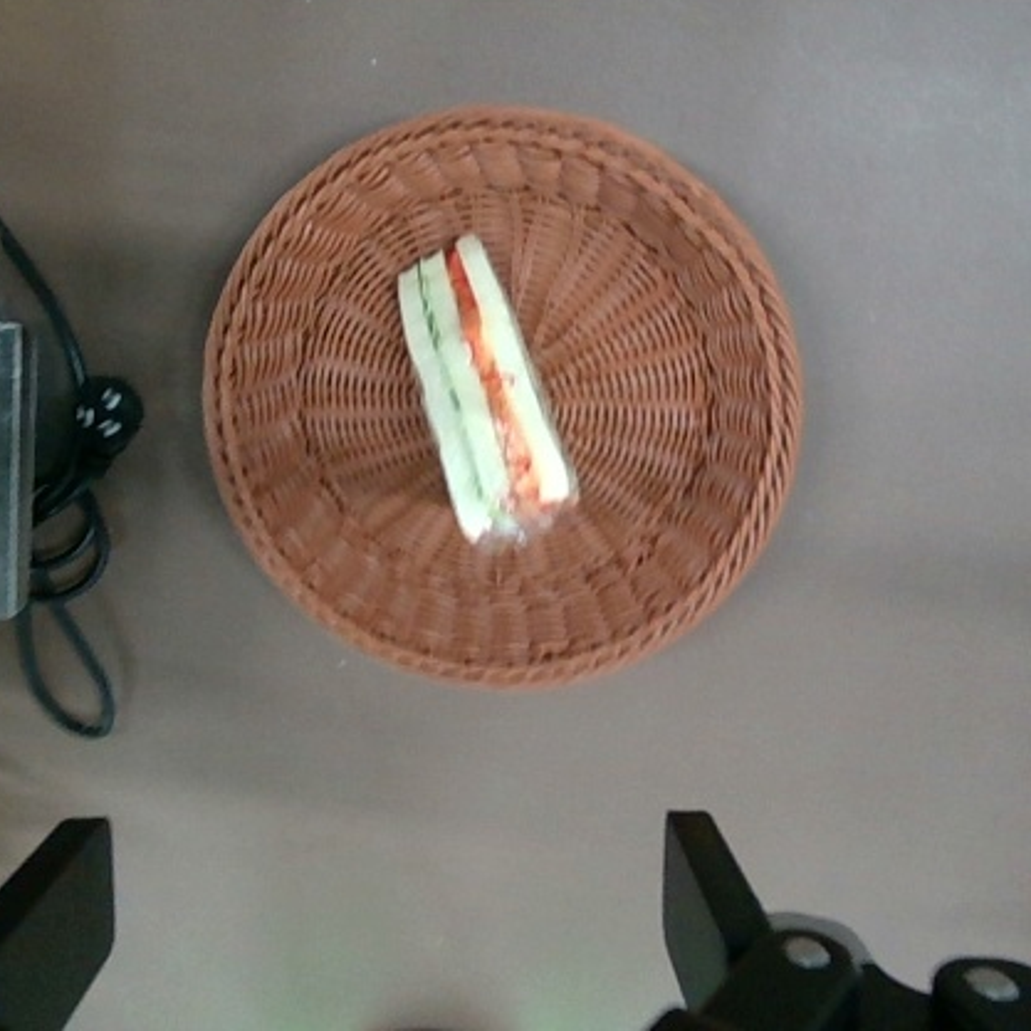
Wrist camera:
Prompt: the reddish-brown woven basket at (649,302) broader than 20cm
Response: yes

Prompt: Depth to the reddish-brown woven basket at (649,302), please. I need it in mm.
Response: roughly 488mm

